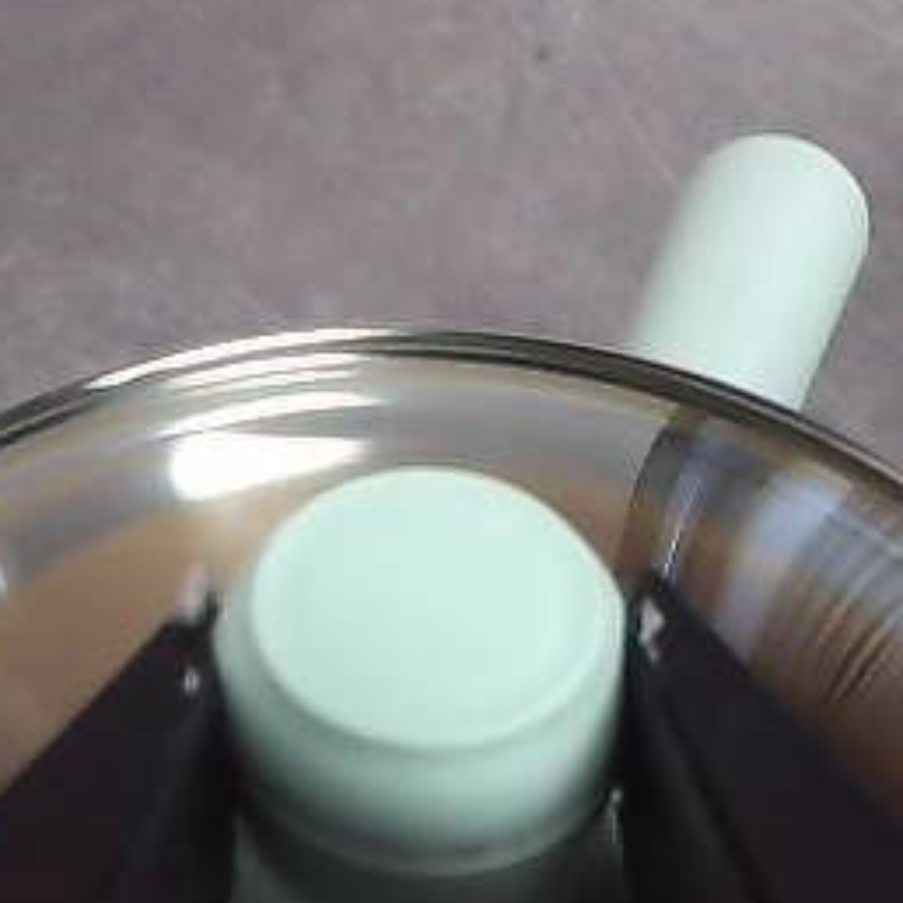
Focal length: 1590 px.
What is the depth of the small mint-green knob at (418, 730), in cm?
11.0
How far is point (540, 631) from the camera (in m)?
0.11
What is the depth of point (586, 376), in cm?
19.0
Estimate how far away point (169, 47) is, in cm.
49.3
